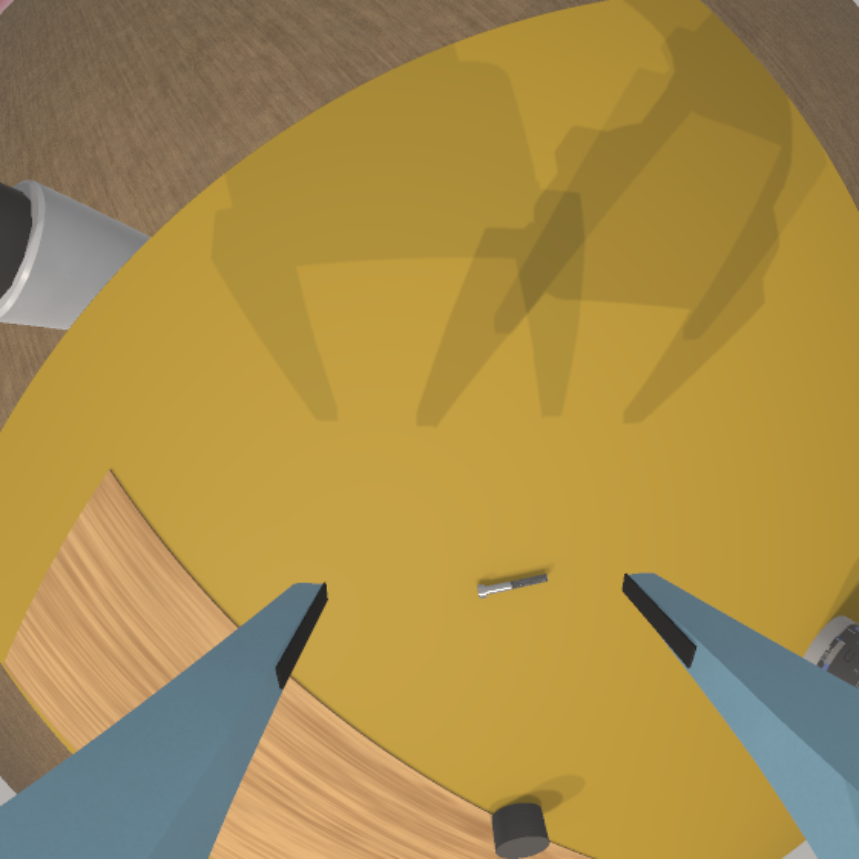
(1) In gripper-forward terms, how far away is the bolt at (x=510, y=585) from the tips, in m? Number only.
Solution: 0.069
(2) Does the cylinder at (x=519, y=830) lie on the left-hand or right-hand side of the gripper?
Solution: right
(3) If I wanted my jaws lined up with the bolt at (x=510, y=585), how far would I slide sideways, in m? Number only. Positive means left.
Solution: -0.021
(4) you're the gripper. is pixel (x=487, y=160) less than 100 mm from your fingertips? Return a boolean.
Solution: False
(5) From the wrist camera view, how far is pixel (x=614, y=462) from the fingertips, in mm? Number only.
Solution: 102
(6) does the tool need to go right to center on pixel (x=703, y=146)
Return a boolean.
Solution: True
